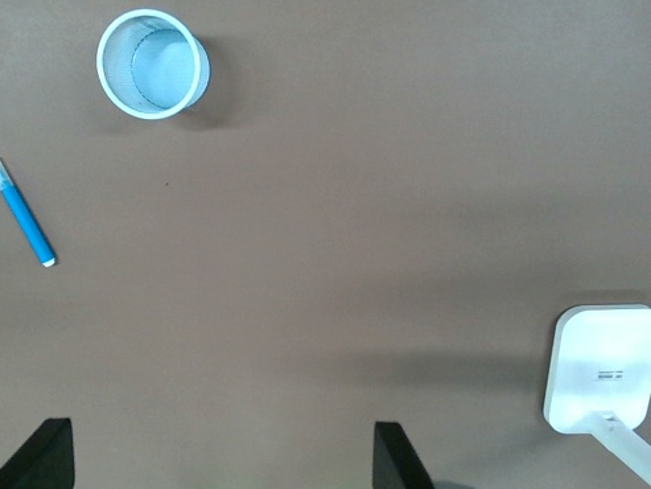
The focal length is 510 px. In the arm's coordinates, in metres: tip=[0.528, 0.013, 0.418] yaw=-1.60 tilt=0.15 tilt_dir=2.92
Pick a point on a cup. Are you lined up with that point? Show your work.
Cup: pixel (152, 66)
Spot straight below the gripper: (260, 202)
Offset right in the image ≈ -0.109 m
Offset up in the image ≈ 0.144 m
Image right, in the arm's axes = (cos(yaw), sin(yaw)) = (cos(-1.60), sin(-1.60)) = (-0.029, -1.000)
Image up, in the arm's axes = (-sin(yaw), cos(yaw)) = (1.000, -0.029)
Move = offset right × image right + offset up × image up = -0.109 × (-0.029, -1.000) + 0.144 × (1.000, -0.029) = (0.147, 0.105) m
New position = tip + move = (0.528, 0.013) + (0.147, 0.105) = (0.675, 0.118) m
Distance to move = √(0.147² + 0.105²) = 0.181 m
Lined up (within 0.02 m)? 0.181 ≥ 0.02, so no
